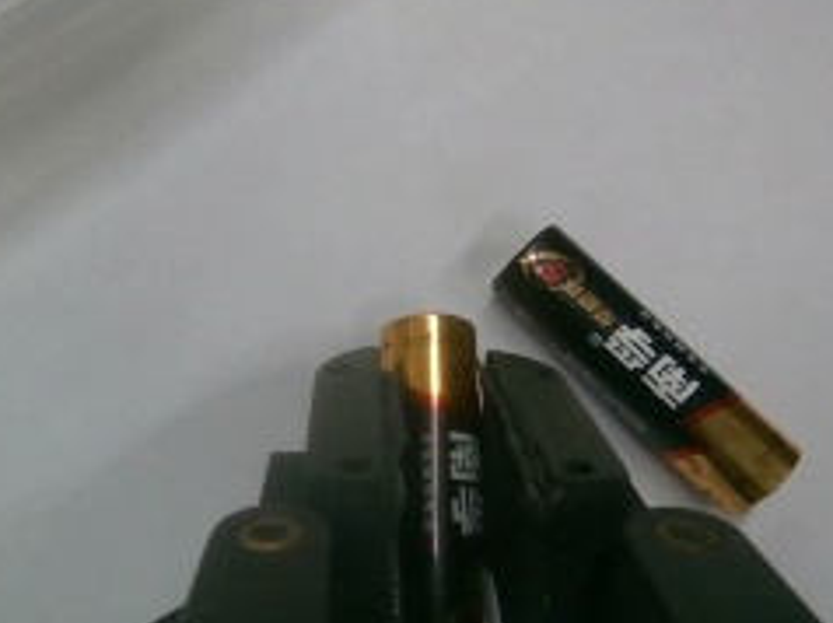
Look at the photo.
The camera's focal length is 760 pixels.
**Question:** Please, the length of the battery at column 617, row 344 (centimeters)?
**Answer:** 5.0 centimeters

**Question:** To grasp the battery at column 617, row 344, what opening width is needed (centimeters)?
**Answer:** 1.4 centimeters

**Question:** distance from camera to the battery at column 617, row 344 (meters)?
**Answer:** 0.111 meters

